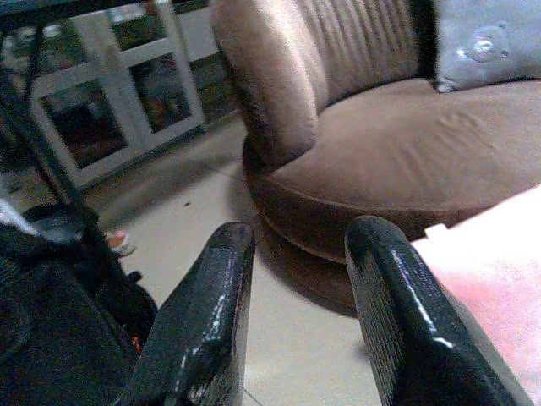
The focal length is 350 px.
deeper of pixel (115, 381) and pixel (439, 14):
pixel (439, 14)
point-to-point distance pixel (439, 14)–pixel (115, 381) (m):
0.96
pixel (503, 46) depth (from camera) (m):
0.71
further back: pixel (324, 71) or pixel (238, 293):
pixel (324, 71)
